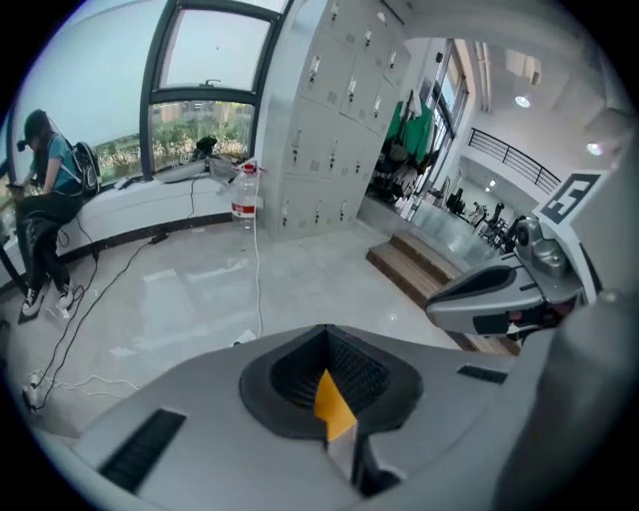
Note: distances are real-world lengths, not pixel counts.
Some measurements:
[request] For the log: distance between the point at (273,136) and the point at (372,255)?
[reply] My estimate is 115 centimetres.
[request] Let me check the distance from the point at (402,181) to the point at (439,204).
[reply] Close to 402 centimetres.
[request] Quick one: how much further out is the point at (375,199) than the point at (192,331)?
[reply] Close to 136 centimetres.
